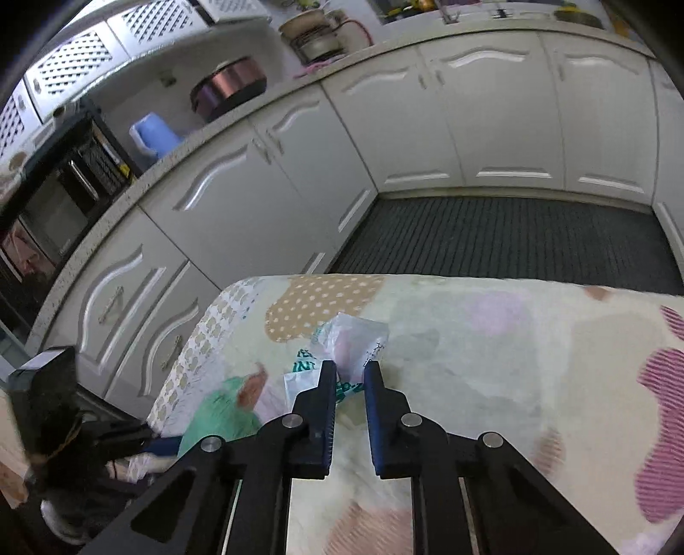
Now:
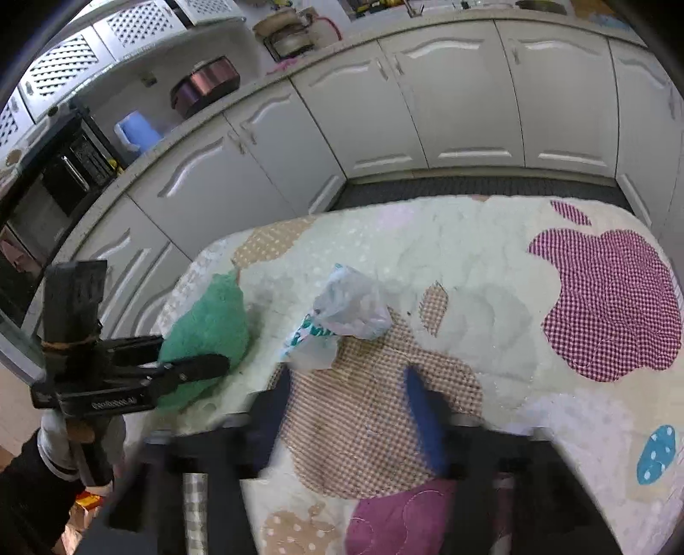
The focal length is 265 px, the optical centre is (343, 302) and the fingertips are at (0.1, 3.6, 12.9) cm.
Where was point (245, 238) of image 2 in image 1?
[278, 292]
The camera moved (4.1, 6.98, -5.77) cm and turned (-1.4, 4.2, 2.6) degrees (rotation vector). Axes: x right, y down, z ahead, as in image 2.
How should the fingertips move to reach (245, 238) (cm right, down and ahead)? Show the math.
Same point in image 1: (278, 292)
Lens distortion: too large to triangulate
Depth by eye ≈ 32.3 cm
Right of the camera ≈ -13.0 cm
Down from the camera ≈ -8.4 cm
From the fingertips = (right, down, depth) - fingertips = (-13.0, -8.4, 32.3) - (0.1, 3.6, 12.9) = (-13.1, -12.0, 19.4) cm
Between the fingers? no
